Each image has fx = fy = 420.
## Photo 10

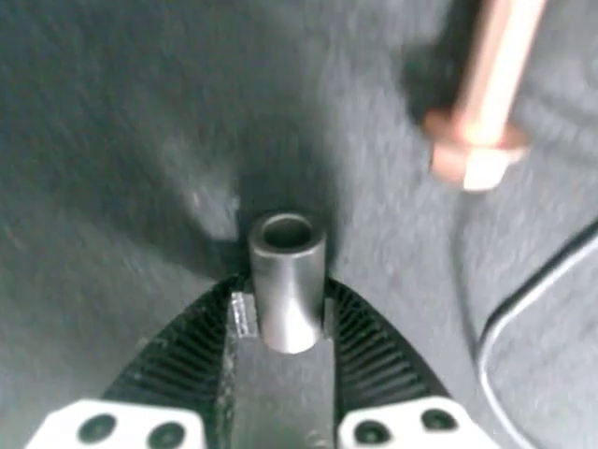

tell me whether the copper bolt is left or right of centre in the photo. right
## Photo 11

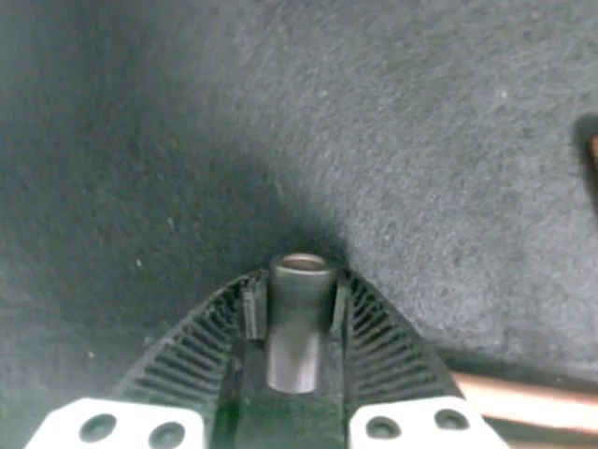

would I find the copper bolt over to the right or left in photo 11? right
